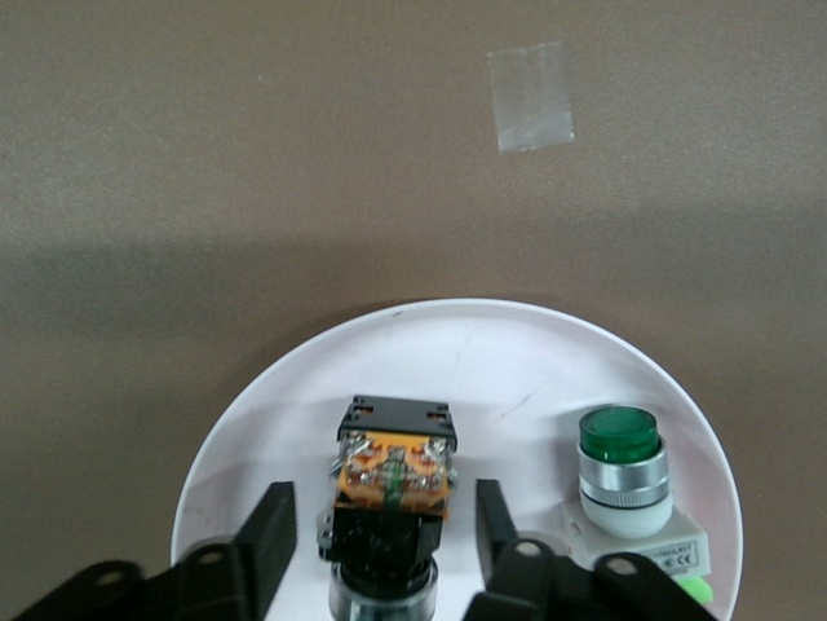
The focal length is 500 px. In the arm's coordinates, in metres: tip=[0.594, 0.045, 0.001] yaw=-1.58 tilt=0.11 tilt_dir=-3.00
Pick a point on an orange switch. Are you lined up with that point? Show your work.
Orange switch: at (394, 485)
Spot straight below the gripper: (386, 505)
Error right in the image ≈ 0.004 m
Error up in the image ≈ 0.017 m
Image right, in the arm's axes = (cos(yaw), sin(yaw)) = (cos(-1.58), sin(-1.58)) = (-0.009, -1.000)
Image up, in the arm's axes = (-sin(yaw), cos(yaw)) = (1.000, -0.009)
Move = error right * image right + error up * image up = 0.004 * (-0.009, -1.000) + 0.017 * (1.000, -0.009) = (0.017, -0.004) m
New position = tip + move = (0.594, 0.045) + (0.017, -0.004) = (0.611, 0.041) m
Length of the move = sqrt(0.017^2 + (-0.004)^2) = 0.017 m
Lined up (within 0.02 m)? 0.017 < 0.02, so yes
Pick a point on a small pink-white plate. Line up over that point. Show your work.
Small pink-white plate: at (503, 356)
Spot straight below the gripper: (386, 505)
Error right in the image ≈ 0.039 m
Error up in the image ≈ 0.048 m
Image right, in the arm's axes = (cos(yaw), sin(yaw)) = (cos(-1.58), sin(-1.58)) = (-0.009, -1.000)
Image up, in the arm's axes = (-sin(yaw), cos(yaw)) = (1.000, -0.009)
Move = error right * image right + error up * image up = 0.039 * (-0.009, -1.000) + 0.048 * (1.000, -0.009) = (0.048, -0.039) m
New position = tip + move = (0.594, 0.045) + (0.048, -0.039) = (0.642, 0.006) m
Length of the move = sqrt(0.048^2 + (-0.039)^2) = 0.062 m
Lined up to begin with (within 0.02 m)? 0.062 >= 0.02, so no
